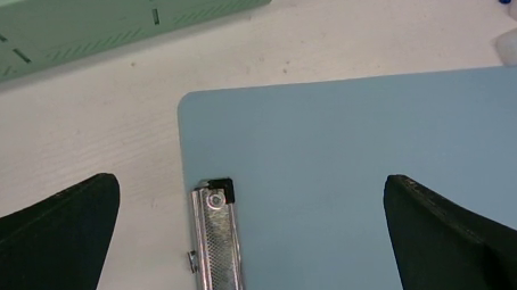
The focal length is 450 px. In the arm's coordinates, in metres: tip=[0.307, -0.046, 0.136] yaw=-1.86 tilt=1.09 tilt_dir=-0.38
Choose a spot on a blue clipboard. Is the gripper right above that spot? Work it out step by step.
Blue clipboard: pixel (495, 138)
Spot straight below the gripper: (224, 203)
Gap right in the picture ≈ 0.199 m
Gap up in the picture ≈ 0.048 m
Picture right, in the arm's axes = (cos(yaw), sin(yaw)) = (cos(-1.86), sin(-1.86)) = (-0.285, -0.958)
Picture up, in the arm's axes = (-sin(yaw), cos(yaw)) = (0.958, -0.285)
Move = gap right × picture right + gap up × picture up = 0.199 × (-0.285, -0.958) + 0.048 × (0.958, -0.285) = (-0.011, -0.204) m
Target = tip + move = (0.307, -0.046) + (-0.011, -0.204) = (0.296, -0.250) m
Length of the move = √((-0.011)² + (-0.204)²) = 0.204 m
Lined up (within 0.02 m)? 0.204 ≥ 0.02, so no
